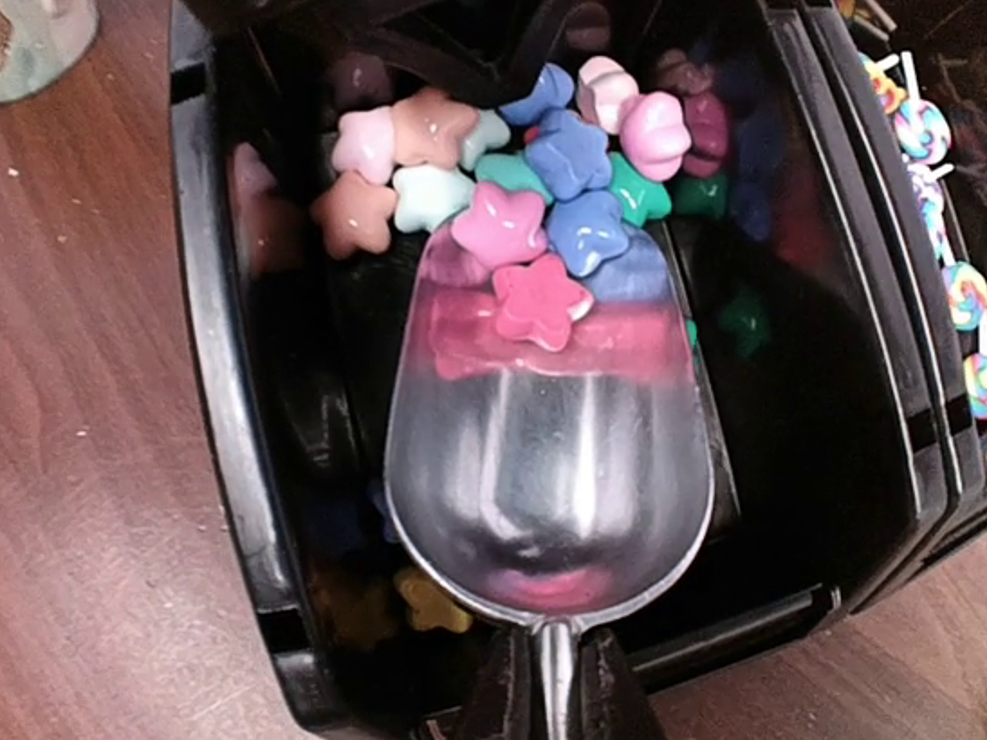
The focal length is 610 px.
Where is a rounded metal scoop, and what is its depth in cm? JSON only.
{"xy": [551, 482], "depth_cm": 10.6}
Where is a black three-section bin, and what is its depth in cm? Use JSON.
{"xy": [859, 470], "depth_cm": 10.8}
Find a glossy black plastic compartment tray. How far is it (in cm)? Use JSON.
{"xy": [829, 419], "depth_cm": 11.6}
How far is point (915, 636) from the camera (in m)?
0.188
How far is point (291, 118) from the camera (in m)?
0.139
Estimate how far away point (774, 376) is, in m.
0.135
